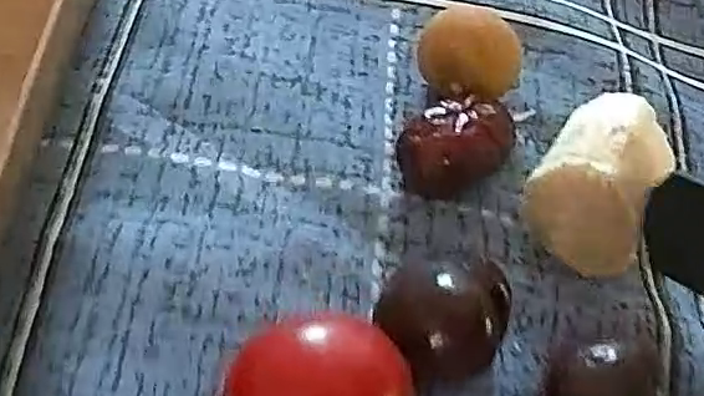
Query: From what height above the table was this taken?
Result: Around 14.5 cm.
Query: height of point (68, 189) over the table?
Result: Around 0.0 cm.
